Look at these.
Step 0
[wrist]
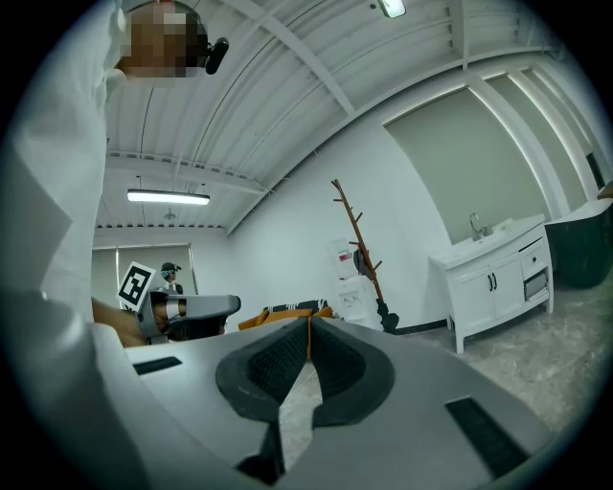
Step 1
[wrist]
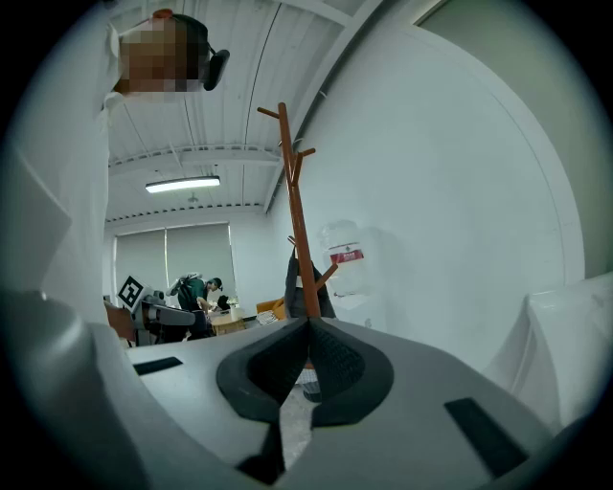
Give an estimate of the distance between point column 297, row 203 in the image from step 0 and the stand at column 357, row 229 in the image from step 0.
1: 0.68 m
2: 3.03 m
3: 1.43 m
3

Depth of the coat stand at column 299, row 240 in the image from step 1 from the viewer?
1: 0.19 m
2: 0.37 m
2

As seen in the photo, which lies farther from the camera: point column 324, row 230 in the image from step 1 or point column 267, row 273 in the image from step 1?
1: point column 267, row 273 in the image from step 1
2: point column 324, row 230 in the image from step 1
1

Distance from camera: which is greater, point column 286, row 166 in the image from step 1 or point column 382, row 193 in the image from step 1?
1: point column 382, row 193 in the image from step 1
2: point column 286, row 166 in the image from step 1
1

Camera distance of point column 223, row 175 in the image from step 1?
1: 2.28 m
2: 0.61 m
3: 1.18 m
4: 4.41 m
1

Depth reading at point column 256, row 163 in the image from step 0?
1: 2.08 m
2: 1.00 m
1

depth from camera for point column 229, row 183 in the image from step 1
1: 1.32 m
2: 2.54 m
2

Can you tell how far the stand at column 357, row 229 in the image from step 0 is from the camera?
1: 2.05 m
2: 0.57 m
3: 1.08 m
3

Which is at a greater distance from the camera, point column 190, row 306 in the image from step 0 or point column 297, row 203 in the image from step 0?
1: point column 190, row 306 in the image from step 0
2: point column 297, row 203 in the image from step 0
2

